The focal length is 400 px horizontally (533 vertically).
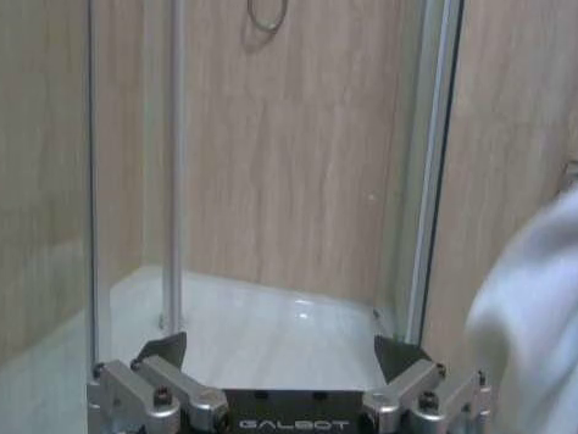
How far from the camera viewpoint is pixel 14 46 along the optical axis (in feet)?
1.55

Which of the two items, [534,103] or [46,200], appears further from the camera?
[534,103]

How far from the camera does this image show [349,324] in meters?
1.16

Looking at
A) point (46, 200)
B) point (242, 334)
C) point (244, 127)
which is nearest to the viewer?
point (46, 200)

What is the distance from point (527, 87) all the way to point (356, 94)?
17.68 inches

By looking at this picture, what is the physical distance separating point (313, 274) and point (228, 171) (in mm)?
357

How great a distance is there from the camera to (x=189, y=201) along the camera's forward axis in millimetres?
1255

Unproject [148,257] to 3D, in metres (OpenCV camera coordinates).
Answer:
(-0.461, 0.100, 1.284)

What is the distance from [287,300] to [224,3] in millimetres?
696

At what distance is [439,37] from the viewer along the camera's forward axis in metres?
0.76

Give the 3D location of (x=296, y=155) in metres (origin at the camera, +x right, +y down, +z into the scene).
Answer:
(0.024, -0.139, 1.202)

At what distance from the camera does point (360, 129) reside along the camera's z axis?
3.837 feet

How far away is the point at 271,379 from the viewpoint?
945mm

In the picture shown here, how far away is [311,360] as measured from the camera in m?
1.03

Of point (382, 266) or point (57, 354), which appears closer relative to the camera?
point (57, 354)

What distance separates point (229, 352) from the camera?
3.334ft

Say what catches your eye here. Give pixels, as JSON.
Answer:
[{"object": "towel", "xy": [572, 320]}]

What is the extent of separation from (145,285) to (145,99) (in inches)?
17.32
